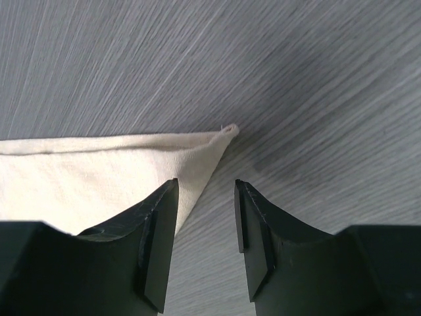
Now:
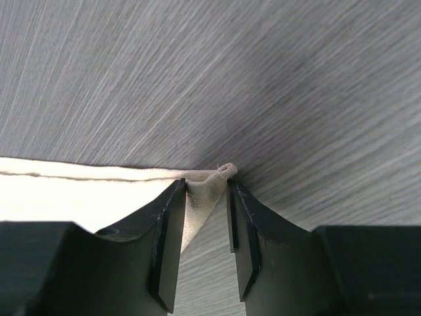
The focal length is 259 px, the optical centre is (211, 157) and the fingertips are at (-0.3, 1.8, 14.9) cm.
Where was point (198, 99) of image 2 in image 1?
[200, 56]
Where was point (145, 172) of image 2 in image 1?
[151, 137]
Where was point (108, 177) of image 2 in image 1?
[117, 146]
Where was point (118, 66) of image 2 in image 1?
[123, 34]
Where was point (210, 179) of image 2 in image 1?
[214, 141]
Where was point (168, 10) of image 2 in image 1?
out of view
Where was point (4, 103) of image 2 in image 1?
[16, 84]
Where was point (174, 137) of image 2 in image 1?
[179, 97]
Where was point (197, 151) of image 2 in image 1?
[200, 108]
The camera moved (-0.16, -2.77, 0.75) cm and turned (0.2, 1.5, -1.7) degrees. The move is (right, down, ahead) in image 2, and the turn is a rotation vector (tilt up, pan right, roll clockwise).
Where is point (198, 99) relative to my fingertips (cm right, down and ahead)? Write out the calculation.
In image 1: (200, 56)
Lens distortion: small
Corrected for the turn = (200, 56) rotated by (-0.2, -1.5, 1.7) degrees = (196, 57)
Shift in y = 57 − 99 = -42 px
Pixels from centre = 57 − 157 = -100 px
Depth = (focal length × move down − pixels from centre × move ahead) / shift = (259 × (-2.77) − (-100) × 0.75) / (-42) = (-717.43 − (-75)) / (-42) = -642.43 / (-42) = 15.3 cm
Right of the camera = (x − centre x) × depth / focal length = (198 − 211) × 15.3 / 259 = -0.8 cm
Down from the camera = (y − centre y) × depth / focal length = (99 − 157) × 15.3 / 259 = -3.4 cm
Offset = (right, down, depth) − fingertips = (-0.8, -3.4, 15.3) − (-0.3, 1.8, 14.9) = (-0.5, -5.2, 0.4) cm
If I closed now, would that point be between the fingertips? no
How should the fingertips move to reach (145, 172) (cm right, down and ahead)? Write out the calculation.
In image 1: (151, 137)
Lens distortion: small
Corrected for the turn = (151, 137) rotated by (-0.2, -1.5, 1.7) degrees = (144, 136)
Shift in y = 136 − 172 = -36 px
Pixels from centre = 136 − 157 = -21 px
Depth = (focal length × move down − pixels from centre × move ahead) / shift = (259 × (-2.77) − (-21) × 0.75) / (-36) = (-717.43 − (-15.75)) / (-36) = -701.68 / (-36) = 19.5 cm
Right of the camera = (x − centre x) × depth / focal length = (145 − 211) × 19.5 / 259 = -5.0 cm
Down from the camera = (y − centre y) × depth / focal length = (172 − 157) × 19.5 / 259 = 1.1 cm
Offset = (right, down, depth) − fingertips = (-5.0, 1.1, 19.5) − (-0.3, 1.8, 14.9) = (-4.7, -0.7, 4.6) cm
If I closed now, would that point be between the fingertips? no
